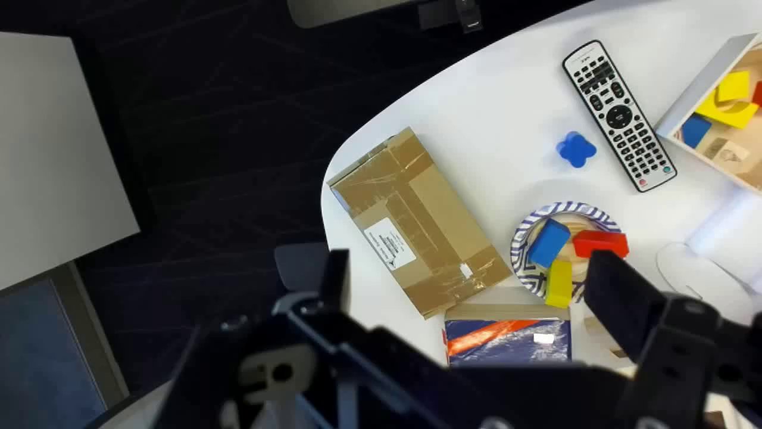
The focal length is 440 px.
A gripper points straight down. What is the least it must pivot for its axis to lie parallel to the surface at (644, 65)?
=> 90 degrees.
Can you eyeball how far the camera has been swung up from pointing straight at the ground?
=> 23 degrees.
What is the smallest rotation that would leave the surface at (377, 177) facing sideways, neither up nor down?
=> 82 degrees.
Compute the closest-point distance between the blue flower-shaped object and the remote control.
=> 20 millimeters.
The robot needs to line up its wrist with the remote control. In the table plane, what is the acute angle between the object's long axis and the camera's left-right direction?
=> 54 degrees.
